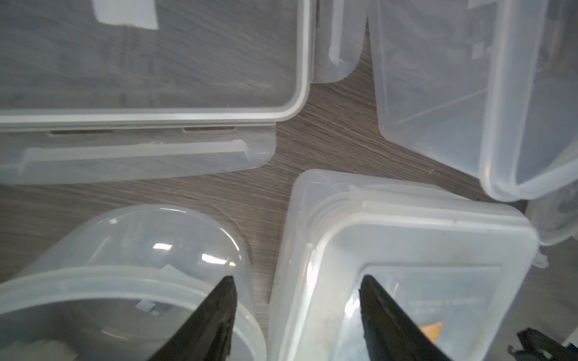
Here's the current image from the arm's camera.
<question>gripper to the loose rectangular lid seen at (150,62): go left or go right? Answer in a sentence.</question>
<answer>The side of the gripper that the loose rectangular lid seen at (150,62) is on is the left.</answer>
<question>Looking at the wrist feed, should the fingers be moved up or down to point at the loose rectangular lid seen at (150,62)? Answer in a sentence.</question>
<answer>In the camera picture, the jaws need to travel toward the loose rectangular lid seen at (150,62) by going up.</answer>
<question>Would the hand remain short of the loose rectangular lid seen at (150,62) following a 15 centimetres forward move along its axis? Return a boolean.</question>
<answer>false</answer>
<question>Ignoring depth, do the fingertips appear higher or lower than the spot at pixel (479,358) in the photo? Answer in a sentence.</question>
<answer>In the photo, the fingertips appear higher than the spot at pixel (479,358).</answer>
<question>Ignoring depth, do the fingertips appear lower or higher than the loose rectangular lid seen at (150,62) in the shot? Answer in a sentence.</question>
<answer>In the shot, the fingertips appear lower than the loose rectangular lid seen at (150,62).</answer>
